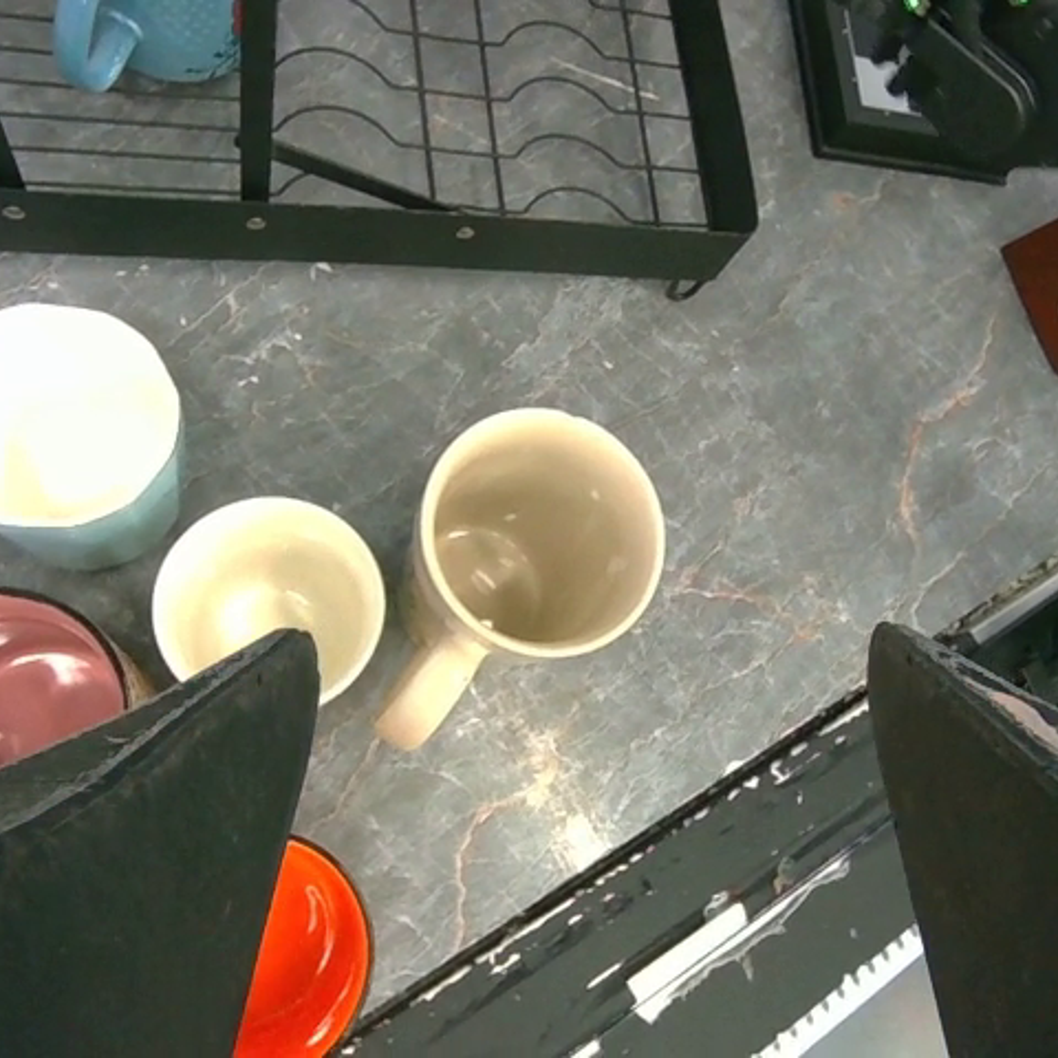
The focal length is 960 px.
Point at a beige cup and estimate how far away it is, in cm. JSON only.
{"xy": [536, 545], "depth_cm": 46.0}
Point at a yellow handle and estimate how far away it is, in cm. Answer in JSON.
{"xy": [439, 671], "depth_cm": 33.5}
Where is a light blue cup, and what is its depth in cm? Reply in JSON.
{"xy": [38, 424], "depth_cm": 40.4}
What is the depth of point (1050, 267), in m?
0.62
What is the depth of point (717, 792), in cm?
50.1
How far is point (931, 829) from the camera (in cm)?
12.2
